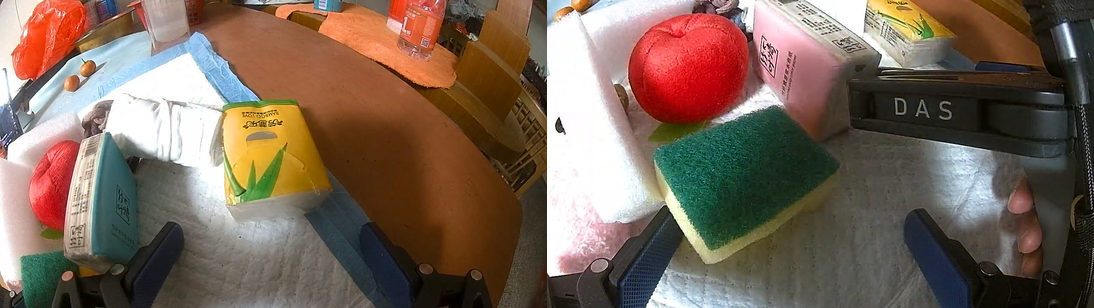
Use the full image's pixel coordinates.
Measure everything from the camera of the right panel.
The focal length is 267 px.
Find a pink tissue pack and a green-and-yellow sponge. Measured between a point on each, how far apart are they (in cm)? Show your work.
Pink tissue pack: at (806, 60), depth ≈ 10.9 cm
Green-and-yellow sponge: at (745, 177), depth ≈ 8.3 cm
Offset across the image ≈ 5.0 cm
Depth offset = 10.9 - 8.3 = 2.6 cm
Straight-line distance = √(offset across the image² + depth offset²) = √(5.0² + 2.6²) = 5.6 cm
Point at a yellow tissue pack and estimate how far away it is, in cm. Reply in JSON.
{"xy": [905, 27], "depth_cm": 15.1}
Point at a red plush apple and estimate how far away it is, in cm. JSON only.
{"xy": [689, 66], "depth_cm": 10.5}
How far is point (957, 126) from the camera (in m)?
0.07
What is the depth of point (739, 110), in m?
0.15
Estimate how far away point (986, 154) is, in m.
0.13
